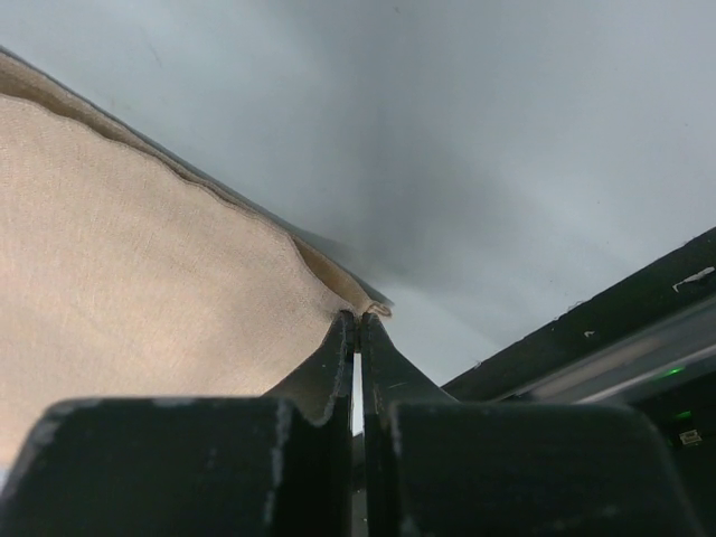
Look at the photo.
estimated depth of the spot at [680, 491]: 2.9 cm.
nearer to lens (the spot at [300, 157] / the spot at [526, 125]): The spot at [526, 125].
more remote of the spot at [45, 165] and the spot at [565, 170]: The spot at [45, 165].
